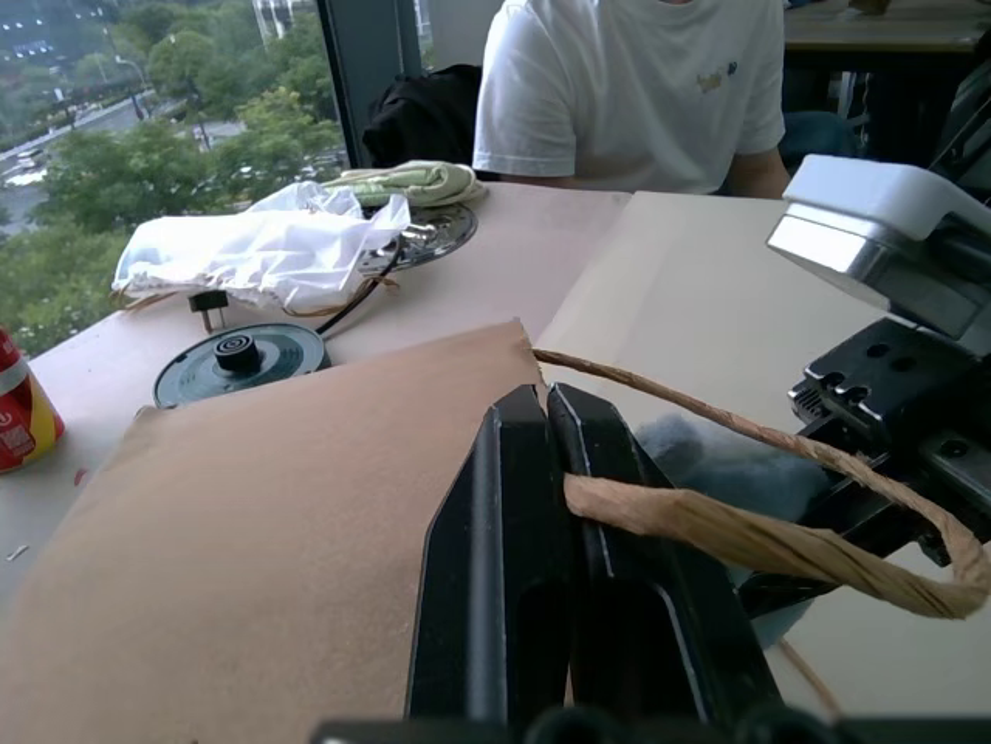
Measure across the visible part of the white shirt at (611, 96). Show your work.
Physical size ≈ 40.4 cm
Edges: (480, 96), (779, 96)
Size in pixels = 779 - 480 = 299 px
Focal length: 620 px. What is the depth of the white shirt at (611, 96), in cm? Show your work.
Depth = focal length × physical size / size in pixels = 620 × 40.4 / 299 = 83.8 cm
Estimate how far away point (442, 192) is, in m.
0.69
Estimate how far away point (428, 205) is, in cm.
68.9
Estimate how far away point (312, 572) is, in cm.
12.1
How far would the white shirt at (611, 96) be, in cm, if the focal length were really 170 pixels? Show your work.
Depth = focal length × physical size / size in pixels = 170 × 40.4 / 299 = 23.0 cm
